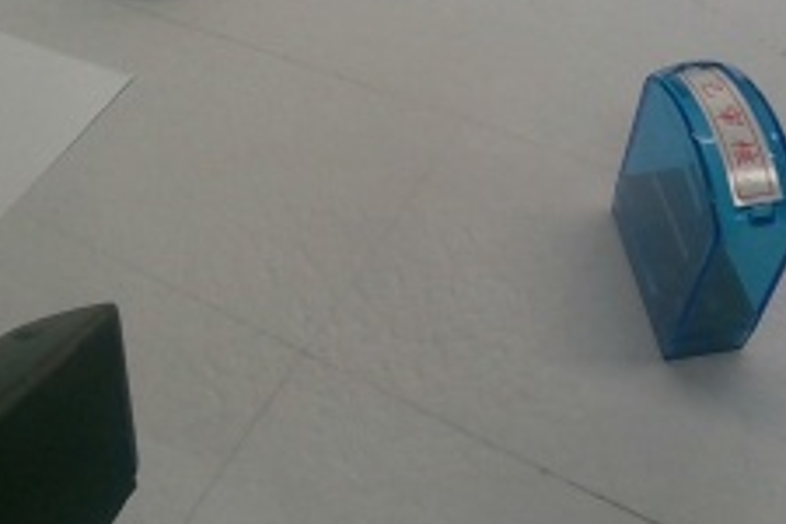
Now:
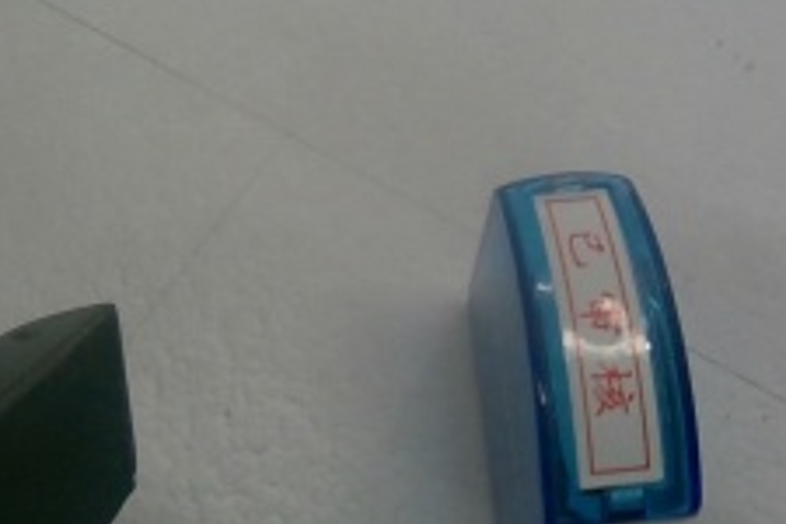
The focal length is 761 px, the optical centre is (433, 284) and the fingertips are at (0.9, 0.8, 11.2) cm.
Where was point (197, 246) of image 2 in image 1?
[412, 191]
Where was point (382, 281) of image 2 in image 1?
[547, 201]
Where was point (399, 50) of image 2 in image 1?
[534, 63]
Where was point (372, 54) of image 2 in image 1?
[514, 67]
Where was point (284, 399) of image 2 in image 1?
[491, 278]
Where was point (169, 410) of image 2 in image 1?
[410, 292]
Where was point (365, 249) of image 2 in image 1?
[531, 184]
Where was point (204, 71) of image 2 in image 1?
[398, 87]
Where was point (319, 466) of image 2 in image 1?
[523, 316]
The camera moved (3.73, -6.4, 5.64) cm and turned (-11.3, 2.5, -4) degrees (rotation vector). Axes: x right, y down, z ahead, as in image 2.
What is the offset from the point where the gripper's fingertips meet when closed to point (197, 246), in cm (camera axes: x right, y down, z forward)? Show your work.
In image 1: (412, 191)
Lens distortion: small
Corrected for the turn = (412, 191) rotated by (11.3, -2.5, 4) degrees = (389, 30)
Parallax in y = 30 - 246 = -216 px
Pixels from centre = 30 - 284 = -254 px
Depth = (focal length * move down - pixels from centre * move ahead) / parallax = (761 * (-6.4) - (-254) * 5.64) / (-216) = (-4870.4 - (-1432.56)) / (-216) = -3437.84 / (-216) = 15.9 cm
Right of the camera = (x - centre x) * depth / focal length = (197 - 433) * 15.9 / 761 = -4.9 cm
Down from the camera = (y - centre y) * depth / focal length = (246 - 284) * 15.9 / 761 = -0.8 cm
Offset = (right, down, depth) - fingertips = (-4.9, -0.8, 15.9) - (0.9, 0.8, 11.2) = (-5.8, -1.6, 4.7) cm
Is that point where the fingertips would close? no
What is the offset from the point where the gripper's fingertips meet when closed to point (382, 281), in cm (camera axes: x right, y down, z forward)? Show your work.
In image 1: (547, 201)
Lens distortion: small
Corrected for the turn = (547, 201) rotated by (11.3, -2.5, 4) degrees = (528, 52)
Parallax in y = 52 - 281 = -229 px
Pixels from centre = 52 - 284 = -232 px
Depth = (focal length * move down - pixels from centre * move ahead) / parallax = (761 * (-6.4) - (-232) * 5.64) / (-229) = (-4870.4 - (-1308.48)) / (-229) = -3561.92 / (-229) = 15.6 cm
Right of the camera = (x - centre x) * depth / focal length = (382 - 433) * 15.6 / 761 = -1.0 cm
Down from the camera = (y - centre y) * depth / focal length = (281 - 284) * 15.6 / 761 = -0.1 cm
Offset = (right, down, depth) - fingertips = (-1.0, -0.1, 15.6) - (0.9, 0.8, 11.2) = (-1.9, -0.9, 4.4) cm
Is that point where the fingertips would close? no
